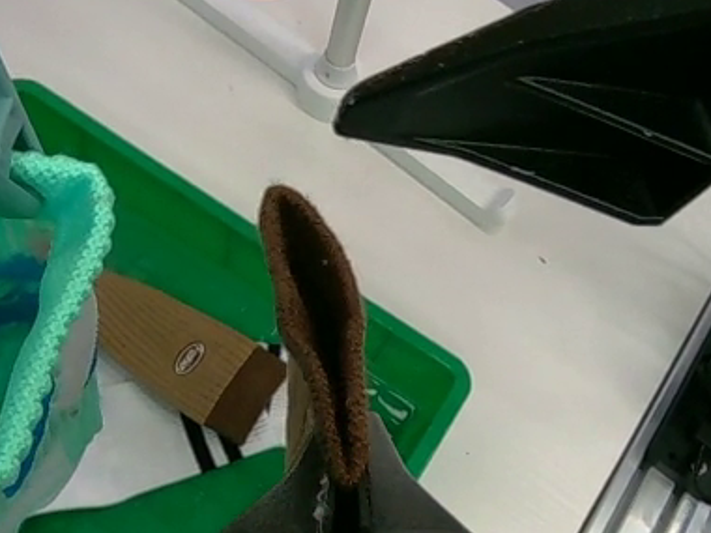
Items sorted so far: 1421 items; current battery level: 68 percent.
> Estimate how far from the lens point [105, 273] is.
48.9 cm
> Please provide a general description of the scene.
A green tray holding fabric items, including a tan one with a dark brown end and an oval emblem, rests on a pale surface. A brown piece of fabric stands upright at the lower centre, and a dark gripper finger extends from the upper right. A teal item with a textured rim is at the left, and a white pole with a base is at the top.
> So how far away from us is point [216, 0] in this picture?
64.3 cm
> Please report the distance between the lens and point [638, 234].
64.0 cm
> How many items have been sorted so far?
A total of 1421 items have been sorted so far.
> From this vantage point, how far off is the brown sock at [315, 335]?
12.6 cm
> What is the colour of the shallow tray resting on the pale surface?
The tray is green.
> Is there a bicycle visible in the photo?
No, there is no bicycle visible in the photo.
